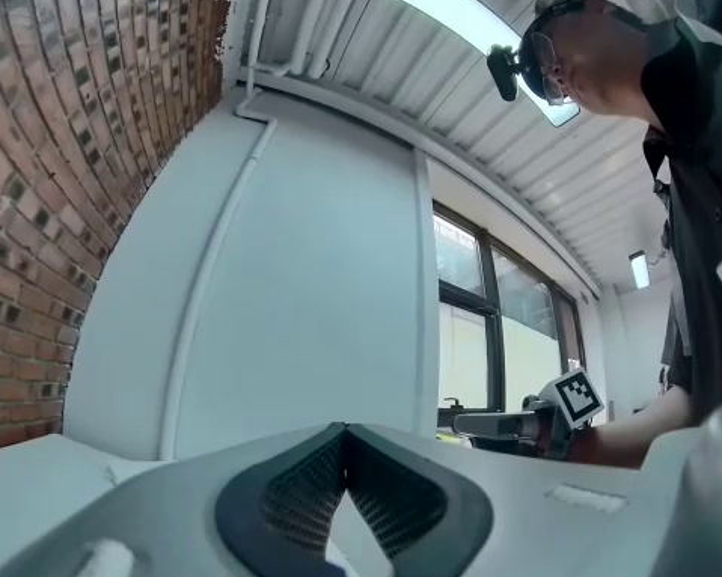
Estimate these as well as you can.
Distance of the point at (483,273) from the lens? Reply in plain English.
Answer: The z-distance from the camera to the point at (483,273) is 197 centimetres.
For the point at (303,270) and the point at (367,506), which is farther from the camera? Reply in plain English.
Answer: Between the point at (303,270) and the point at (367,506), the object deeper in the scene is the point at (303,270).
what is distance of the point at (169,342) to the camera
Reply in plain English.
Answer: Along the camera's viewing axis, the point at (169,342) is 56 centimetres out.
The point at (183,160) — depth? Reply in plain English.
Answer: The estimated depth of the point at (183,160) from the camera is 79 centimetres.
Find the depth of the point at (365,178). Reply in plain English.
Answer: From the viewpoint of this photo, the point at (365,178) is 122 centimetres away.
